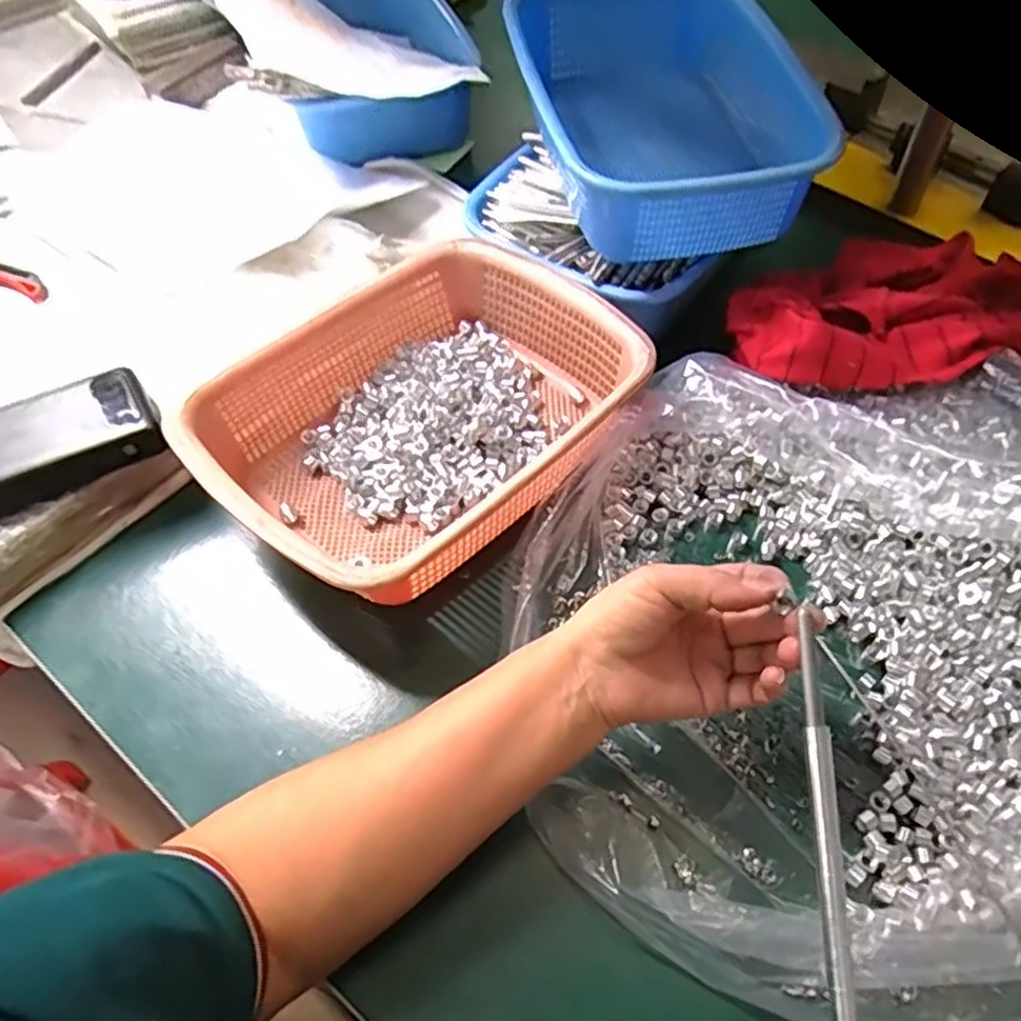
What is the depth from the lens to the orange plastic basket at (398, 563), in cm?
49.5
